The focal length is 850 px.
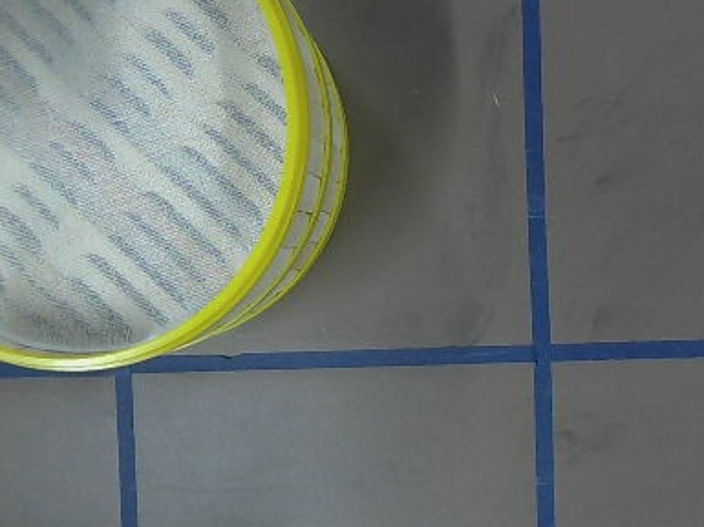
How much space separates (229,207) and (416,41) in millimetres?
153

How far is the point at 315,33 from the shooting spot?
0.49 m

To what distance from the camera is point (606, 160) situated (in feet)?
1.50

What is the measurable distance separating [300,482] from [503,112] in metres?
0.24

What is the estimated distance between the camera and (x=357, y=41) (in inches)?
19.01

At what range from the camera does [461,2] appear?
18.60 inches

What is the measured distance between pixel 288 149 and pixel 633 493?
0.885ft

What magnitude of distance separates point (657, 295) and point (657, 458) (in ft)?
0.30

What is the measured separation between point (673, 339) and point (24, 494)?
0.39 meters

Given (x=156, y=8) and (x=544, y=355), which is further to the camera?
(x=544, y=355)

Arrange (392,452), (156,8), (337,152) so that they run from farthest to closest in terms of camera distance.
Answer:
(392,452)
(337,152)
(156,8)

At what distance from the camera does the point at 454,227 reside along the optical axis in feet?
1.55

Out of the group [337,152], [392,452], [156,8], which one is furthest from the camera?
[392,452]

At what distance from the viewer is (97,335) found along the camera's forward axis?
0.41m

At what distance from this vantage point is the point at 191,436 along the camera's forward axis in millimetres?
499

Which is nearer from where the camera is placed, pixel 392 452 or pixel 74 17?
pixel 74 17

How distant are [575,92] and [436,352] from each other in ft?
0.54

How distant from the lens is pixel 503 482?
1.531ft

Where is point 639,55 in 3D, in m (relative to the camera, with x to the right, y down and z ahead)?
(0.157, -0.114, 0.455)

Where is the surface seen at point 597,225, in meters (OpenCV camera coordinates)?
(0.135, -0.021, 0.459)

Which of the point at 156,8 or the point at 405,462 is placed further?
the point at 405,462

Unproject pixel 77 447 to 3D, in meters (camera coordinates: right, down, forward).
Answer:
(-0.161, 0.109, 0.511)

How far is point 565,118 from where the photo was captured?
0.46m
